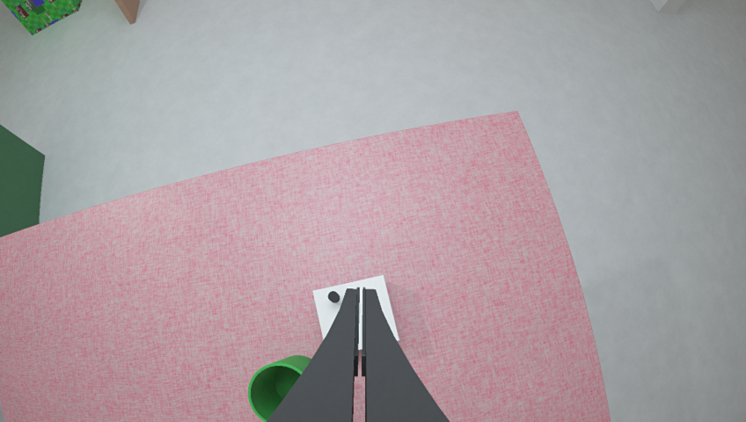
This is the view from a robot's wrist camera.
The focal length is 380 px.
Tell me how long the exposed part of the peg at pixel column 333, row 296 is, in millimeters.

24

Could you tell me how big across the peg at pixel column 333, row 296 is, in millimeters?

13

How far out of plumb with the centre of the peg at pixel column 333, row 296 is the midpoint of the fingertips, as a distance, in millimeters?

42

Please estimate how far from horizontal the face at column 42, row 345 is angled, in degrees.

0

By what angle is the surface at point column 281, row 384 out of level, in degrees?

1

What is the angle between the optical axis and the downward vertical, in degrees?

17

